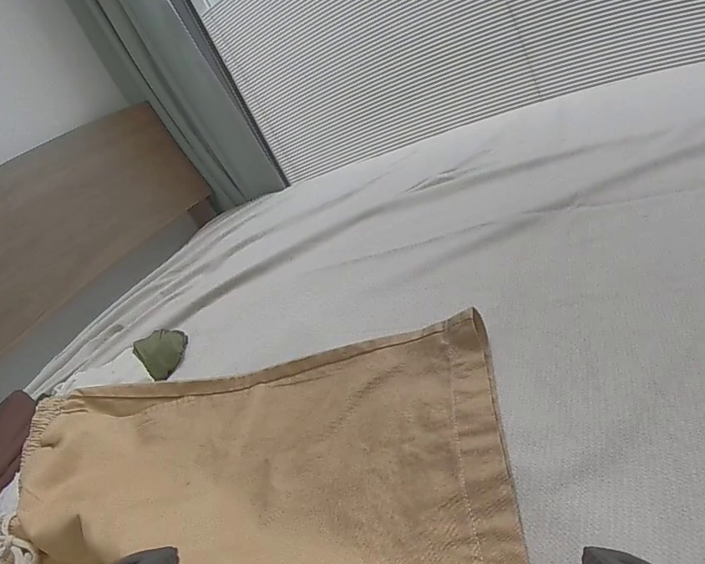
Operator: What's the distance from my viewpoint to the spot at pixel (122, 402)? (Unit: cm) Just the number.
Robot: 42.3
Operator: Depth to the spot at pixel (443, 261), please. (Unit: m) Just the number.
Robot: 0.413
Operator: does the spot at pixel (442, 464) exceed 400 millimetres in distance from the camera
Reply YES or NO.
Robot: NO
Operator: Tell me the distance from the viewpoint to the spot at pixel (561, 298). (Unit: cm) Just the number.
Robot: 28.4
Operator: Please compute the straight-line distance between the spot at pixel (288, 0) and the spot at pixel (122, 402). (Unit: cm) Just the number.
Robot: 116.5
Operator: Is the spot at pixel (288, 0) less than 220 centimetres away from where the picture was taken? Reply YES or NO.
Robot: YES
